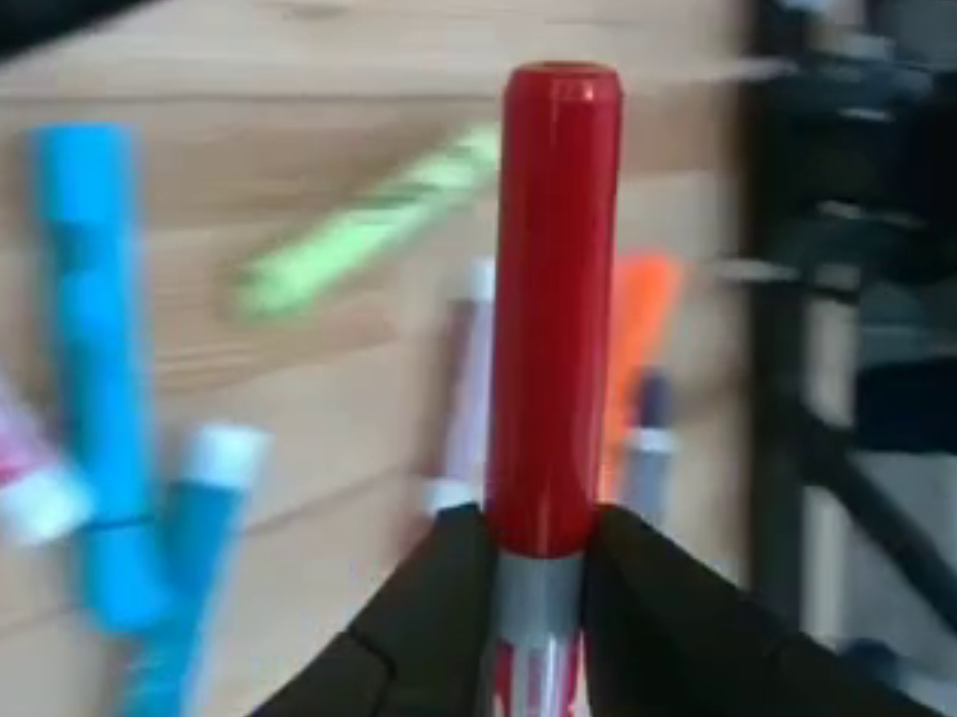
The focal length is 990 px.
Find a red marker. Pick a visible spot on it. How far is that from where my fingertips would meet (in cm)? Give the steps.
Where the fingertips would meet: at (544, 558), depth ≈ 11.0 cm
Red marker: at (563, 92), depth ≈ 8.6 cm
Forward = object depth - fingertip depth = 8.6 - 11.0 = -2.4 cm
Right of the fingertips ≈ 0.0 cm
Down from the fingertips ≈ -4.5 cm
Total distance = √(forward² + right² + down²) = √((-2.4)² + 0.0² + (-4.5)²) = 5.1 cm
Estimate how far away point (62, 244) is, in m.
0.22
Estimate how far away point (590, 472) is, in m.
0.10
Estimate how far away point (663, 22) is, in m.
0.46
